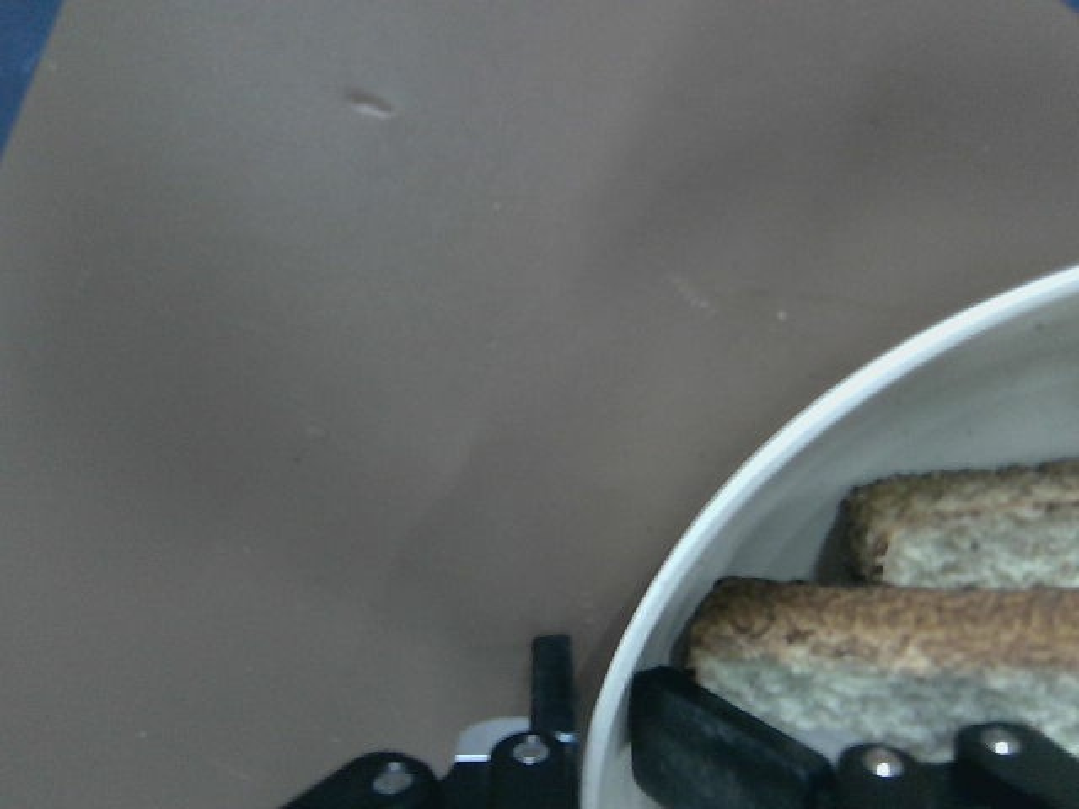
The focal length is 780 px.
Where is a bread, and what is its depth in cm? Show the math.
Location: (1002, 526)
Opposite edges: (956, 472), (960, 585)
Span in pixels = sqrt((960 - 956)^2 + (585 - 472)^2) = 113 px
Actual span ≈ 2.1 cm
Distance = focal length * actual span / span in pixels = 780 * 2.1 / 113 = 14.5 cm
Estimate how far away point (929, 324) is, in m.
0.135
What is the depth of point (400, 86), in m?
0.119
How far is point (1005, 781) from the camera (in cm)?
10.5
